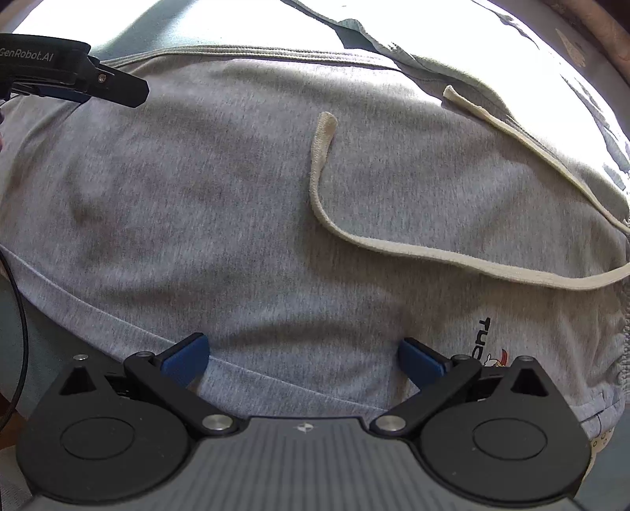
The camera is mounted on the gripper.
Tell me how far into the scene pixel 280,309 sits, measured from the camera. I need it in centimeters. roughly 14.6 centimeters
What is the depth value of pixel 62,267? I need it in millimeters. roughly 146 millimeters
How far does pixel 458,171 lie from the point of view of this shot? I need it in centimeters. roughly 16.4 centimeters
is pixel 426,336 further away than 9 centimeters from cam yep
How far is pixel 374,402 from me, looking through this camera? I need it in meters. roughly 0.138 meters
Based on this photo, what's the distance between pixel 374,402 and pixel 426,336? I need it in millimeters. roughly 45 millimeters
